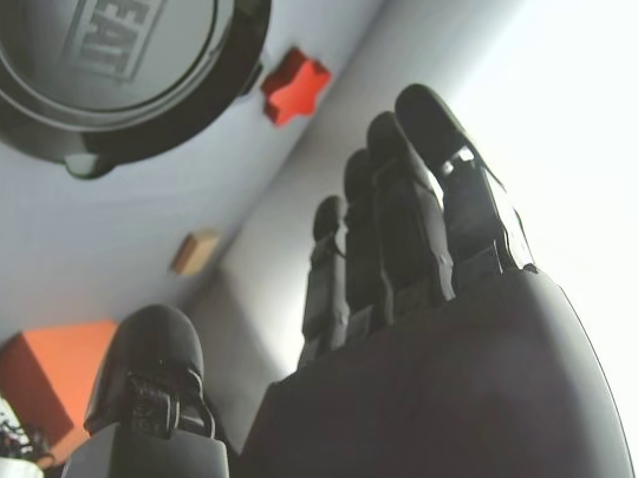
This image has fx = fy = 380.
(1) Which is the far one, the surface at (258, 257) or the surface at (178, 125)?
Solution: surface at (258, 257)
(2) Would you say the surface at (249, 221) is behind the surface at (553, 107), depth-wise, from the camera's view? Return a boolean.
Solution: true
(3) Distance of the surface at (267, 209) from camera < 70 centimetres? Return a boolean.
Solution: true
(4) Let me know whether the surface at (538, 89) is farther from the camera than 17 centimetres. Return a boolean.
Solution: true
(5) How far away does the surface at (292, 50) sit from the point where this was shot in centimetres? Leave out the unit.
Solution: 27.4
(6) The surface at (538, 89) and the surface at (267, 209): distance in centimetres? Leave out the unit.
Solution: 26.0
